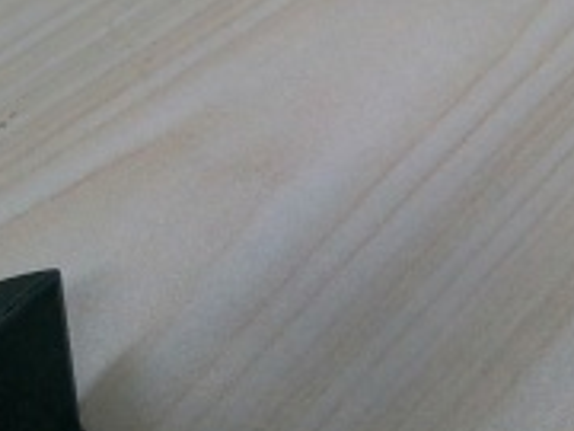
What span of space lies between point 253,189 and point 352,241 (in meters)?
0.019

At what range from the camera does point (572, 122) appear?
0.390ft

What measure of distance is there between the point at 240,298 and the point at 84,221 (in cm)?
3.0

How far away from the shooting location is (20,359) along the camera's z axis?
76mm

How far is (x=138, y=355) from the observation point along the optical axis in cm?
10.5

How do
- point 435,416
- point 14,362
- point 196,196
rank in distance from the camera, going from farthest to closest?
point 196,196
point 435,416
point 14,362

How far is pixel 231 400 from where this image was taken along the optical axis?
0.328ft

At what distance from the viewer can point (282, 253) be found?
11.1 cm

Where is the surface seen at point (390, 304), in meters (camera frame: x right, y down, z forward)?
(0.016, 0.014, 0.105)

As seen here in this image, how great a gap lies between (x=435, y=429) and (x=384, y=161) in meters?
0.046

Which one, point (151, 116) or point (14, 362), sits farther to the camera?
point (151, 116)

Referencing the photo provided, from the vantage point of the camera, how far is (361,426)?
0.316ft

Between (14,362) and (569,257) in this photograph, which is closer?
(14,362)

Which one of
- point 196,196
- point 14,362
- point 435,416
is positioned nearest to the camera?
point 14,362

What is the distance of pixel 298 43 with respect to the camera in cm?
13.2

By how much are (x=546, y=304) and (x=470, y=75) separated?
0.150ft

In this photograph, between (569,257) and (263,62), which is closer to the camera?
(569,257)

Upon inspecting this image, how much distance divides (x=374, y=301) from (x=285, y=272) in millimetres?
15

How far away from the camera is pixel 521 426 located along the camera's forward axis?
0.094 meters

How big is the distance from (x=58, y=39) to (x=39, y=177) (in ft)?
0.101

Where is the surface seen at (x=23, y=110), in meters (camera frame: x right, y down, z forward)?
(-0.047, -0.019, 0.129)

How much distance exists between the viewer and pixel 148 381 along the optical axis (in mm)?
102

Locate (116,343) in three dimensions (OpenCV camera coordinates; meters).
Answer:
(-0.025, 0.019, 0.106)
